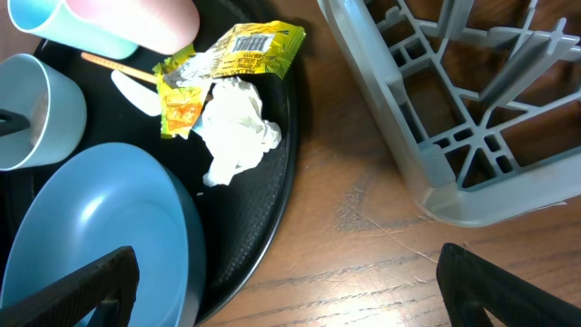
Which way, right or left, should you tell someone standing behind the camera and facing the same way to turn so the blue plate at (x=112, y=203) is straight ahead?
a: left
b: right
a
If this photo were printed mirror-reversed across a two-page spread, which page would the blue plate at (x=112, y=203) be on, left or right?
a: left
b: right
b
